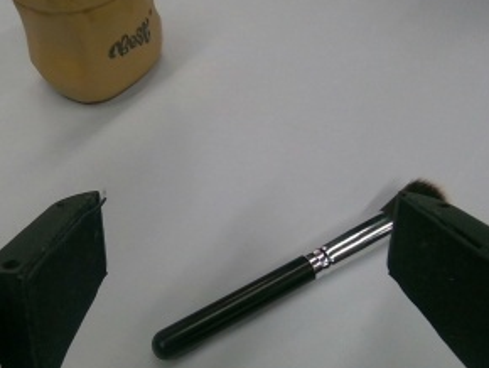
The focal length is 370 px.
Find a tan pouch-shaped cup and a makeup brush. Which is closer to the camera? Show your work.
Tan pouch-shaped cup: pixel (93, 26), depth ~ 19.1 cm
Makeup brush: pixel (186, 335), depth ~ 14.6 cm
Compare the depths: 14.6 < 19.1
Answer: makeup brush
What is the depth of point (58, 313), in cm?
7.4
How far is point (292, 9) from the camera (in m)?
0.284
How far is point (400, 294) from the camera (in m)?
0.160
